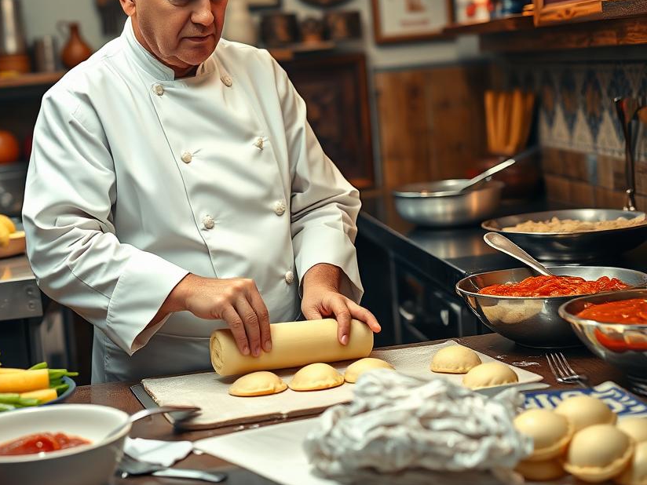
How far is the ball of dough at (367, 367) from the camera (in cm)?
156.0
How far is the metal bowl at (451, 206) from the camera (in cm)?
312.3
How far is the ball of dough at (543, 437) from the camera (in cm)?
112.4
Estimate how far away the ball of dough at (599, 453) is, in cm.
109.4
